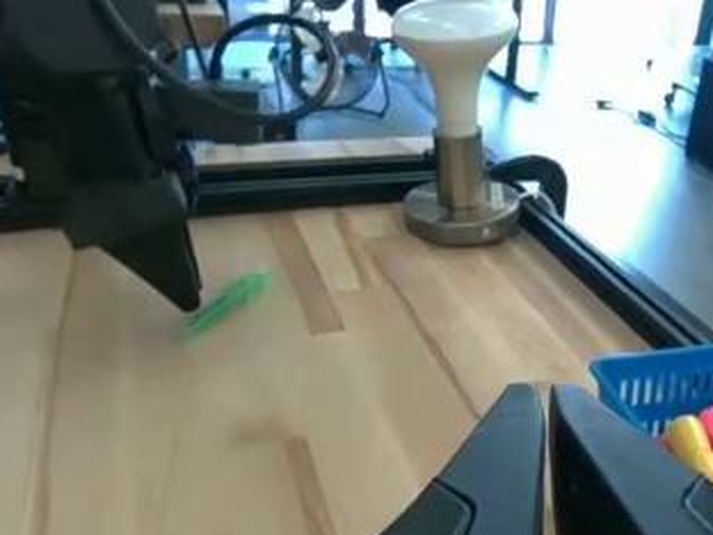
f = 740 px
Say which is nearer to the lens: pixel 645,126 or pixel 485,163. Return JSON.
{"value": "pixel 485,163"}

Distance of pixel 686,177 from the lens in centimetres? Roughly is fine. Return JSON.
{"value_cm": 315}

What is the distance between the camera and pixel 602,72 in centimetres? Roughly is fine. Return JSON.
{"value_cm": 445}

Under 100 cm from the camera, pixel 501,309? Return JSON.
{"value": true}

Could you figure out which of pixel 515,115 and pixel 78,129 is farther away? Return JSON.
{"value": "pixel 515,115"}

